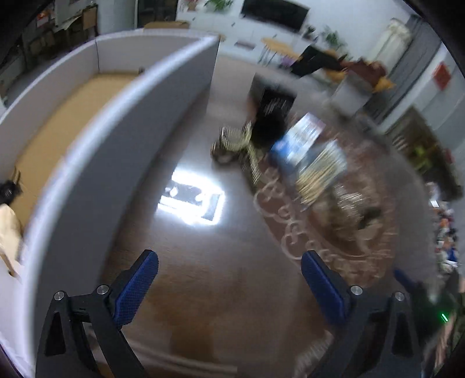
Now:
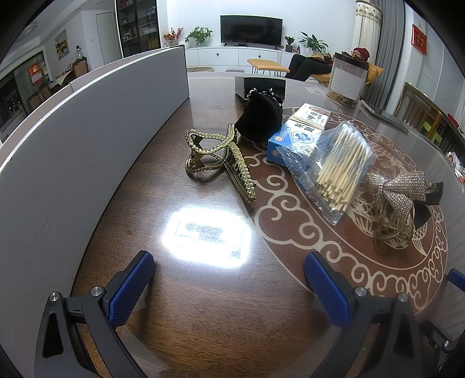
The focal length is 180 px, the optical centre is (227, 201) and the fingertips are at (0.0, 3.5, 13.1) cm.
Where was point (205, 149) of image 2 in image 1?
[230, 143]
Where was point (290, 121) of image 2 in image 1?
[291, 131]
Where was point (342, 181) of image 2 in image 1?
[314, 185]
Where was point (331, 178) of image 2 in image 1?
[306, 181]
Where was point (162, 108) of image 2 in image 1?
[190, 92]
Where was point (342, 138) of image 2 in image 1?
[323, 155]
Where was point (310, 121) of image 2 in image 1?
[306, 133]
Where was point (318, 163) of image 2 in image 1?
[300, 170]
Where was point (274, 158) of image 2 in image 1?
[273, 156]
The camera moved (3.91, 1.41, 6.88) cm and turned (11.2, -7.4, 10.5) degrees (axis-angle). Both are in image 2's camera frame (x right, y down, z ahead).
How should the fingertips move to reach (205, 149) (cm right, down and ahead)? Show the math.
In image 1: (230, 143)
Lens distortion: small
Without the rotation = (230, 143) rotated by (-11.2, 7.4, -10.5) degrees = (246, 178)
Disparity in x = 246 - 205 = 41 px
Pixels from centre = 246 - 227 = 19 px
Depth = (focal length * move right - pixels from centre * move ahead) / disparity = (180 * 3.91 - 19 * 6.88) / 41 = (703.8 - 130.72) / 41 = 573.08 / 41 = 14.0 cm
Right of the camera ~ -1.8 cm
Down from the camera ~ -4.2 cm
From the fingertips = (right, down, depth) - fingertips = (-1.8, -4.2, 14.0) - (0.0, 3.5, 13.1) = (-1.8, -7.7, 0.9) cm
If I closed now, would that point be between the fingertips? no
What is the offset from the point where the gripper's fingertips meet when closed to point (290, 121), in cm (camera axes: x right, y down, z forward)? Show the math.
In image 1: (291, 131)
Lens distortion: large, but it mostly cancels out here
Without the rotation = (291, 131) rotated by (-11.2, 7.4, -10.5) degrees = (303, 154)
Disparity in y = 154 - 121 = 33 px
Pixels from centre = 154 - 201 = -47 px
Depth = (focal length * move down - pixels from centre * move ahead) / disparity = (180 * 1.41 - (-47) * 6.88) / 33 = (253.8 - (-323.36)) / 33 = 577.16 / 33 = 17.5 cm
Right of the camera ~ 7.0 cm
Down from the camera ~ -8.8 cm
From the fingertips = (right, down, depth) - fingertips = (7.0, -8.8, 17.5) - (0.0, 3.5, 13.1) = (7.0, -12.3, 4.4) cm
If I closed now, would that point be between the fingertips? no
